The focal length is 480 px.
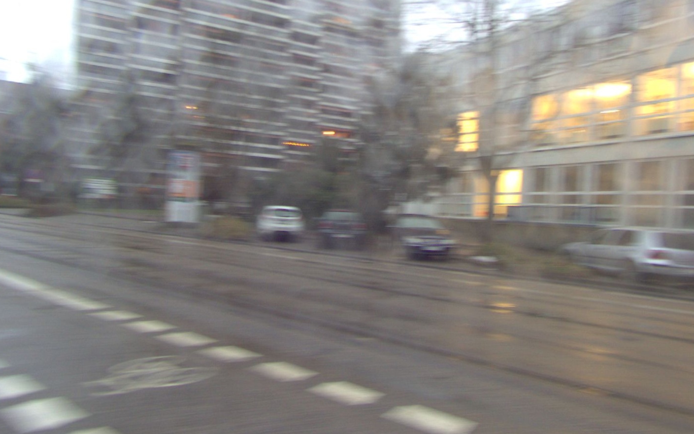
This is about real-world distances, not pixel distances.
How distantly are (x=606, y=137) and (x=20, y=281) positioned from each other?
23641 mm

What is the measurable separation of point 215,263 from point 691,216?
18930 millimetres

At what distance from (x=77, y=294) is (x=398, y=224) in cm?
1056

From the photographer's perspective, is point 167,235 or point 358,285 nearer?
point 358,285

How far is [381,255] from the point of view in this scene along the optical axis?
1520 centimetres

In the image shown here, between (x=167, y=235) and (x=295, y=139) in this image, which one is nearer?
(x=167, y=235)

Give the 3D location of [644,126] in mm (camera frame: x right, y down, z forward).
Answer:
(12727, -3736, 21793)

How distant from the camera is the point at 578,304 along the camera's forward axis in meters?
8.22

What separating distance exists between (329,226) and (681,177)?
58.9ft

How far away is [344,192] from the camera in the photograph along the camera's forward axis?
25901 millimetres

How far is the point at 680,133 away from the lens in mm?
20365

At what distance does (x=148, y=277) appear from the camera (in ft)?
26.7

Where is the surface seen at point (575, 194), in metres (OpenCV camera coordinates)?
(12.99, -1.27, 28.72)

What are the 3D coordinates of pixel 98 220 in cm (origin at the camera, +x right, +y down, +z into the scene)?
(-1344, 16, 2538)

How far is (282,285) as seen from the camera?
8.10m

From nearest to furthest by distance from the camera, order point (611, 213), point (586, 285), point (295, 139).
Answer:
point (586, 285)
point (611, 213)
point (295, 139)

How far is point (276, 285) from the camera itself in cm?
809

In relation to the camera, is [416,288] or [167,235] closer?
[416,288]

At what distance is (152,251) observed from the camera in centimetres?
1199

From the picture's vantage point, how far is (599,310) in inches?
306

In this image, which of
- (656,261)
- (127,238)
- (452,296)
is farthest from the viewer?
(127,238)

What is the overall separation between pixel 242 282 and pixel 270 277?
3.19 ft

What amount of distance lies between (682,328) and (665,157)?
1699cm
